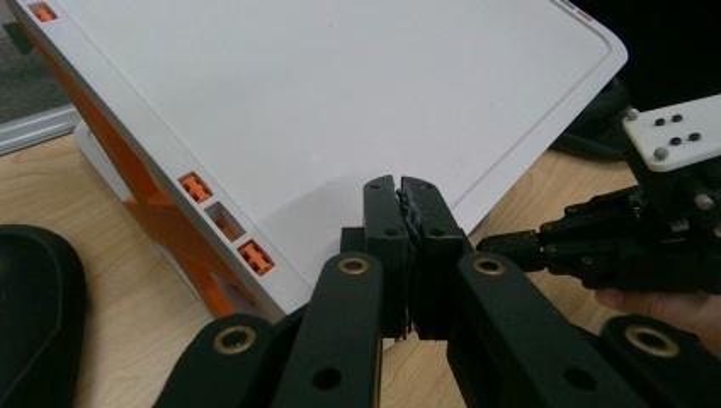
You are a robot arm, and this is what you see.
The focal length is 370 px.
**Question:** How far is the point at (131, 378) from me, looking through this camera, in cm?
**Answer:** 21.7 centimetres.

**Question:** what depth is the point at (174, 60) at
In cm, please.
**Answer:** 12.3 centimetres.

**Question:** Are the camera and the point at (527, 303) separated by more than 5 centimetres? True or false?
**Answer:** True.

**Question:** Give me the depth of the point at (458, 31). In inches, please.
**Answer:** 6.8 inches.

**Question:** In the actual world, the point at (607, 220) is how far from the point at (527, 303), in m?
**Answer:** 0.208 metres.

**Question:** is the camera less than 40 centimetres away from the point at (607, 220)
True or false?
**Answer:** True.

